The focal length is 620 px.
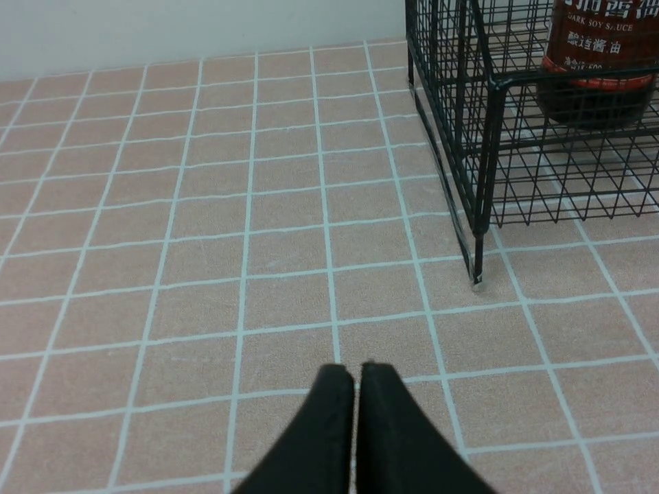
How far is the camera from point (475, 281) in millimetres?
358

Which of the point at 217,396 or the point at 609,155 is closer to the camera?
the point at 217,396

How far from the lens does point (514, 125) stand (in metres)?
0.437

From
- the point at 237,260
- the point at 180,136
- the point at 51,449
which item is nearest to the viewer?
the point at 51,449

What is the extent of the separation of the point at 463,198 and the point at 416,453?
309mm

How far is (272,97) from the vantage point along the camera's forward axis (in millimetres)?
544

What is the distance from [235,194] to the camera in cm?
44.4

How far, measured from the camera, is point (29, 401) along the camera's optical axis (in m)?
0.321

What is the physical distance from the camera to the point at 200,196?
445 millimetres

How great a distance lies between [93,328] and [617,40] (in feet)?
1.124

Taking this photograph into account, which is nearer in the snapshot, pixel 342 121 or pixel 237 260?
pixel 237 260

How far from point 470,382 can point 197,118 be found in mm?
332

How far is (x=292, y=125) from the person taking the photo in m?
0.508

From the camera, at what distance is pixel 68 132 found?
0.521 m

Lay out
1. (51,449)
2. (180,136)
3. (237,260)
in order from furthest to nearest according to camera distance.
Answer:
(180,136) > (237,260) > (51,449)

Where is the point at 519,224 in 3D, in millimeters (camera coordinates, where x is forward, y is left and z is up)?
(398, -122, 14)

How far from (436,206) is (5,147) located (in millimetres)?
351

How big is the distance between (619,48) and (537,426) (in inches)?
8.80

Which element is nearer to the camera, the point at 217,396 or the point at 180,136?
the point at 217,396

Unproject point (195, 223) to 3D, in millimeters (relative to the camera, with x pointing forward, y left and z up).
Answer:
(423, 91, 16)

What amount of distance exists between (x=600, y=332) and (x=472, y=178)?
0.353 feet

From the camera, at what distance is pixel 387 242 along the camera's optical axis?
1.292 feet

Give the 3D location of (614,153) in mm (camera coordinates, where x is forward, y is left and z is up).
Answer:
(447, -207, 68)
